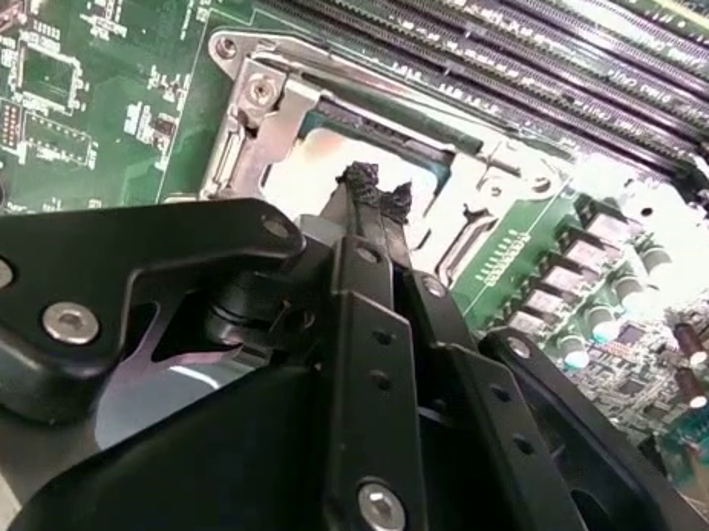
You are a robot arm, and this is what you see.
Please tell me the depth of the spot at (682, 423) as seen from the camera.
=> 23 centimetres
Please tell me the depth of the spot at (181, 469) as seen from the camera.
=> 6 centimetres
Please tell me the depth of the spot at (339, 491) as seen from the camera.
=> 6 centimetres
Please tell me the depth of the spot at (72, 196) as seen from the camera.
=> 19 centimetres
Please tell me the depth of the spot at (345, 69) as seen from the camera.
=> 16 centimetres
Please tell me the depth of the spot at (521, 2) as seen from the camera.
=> 14 centimetres
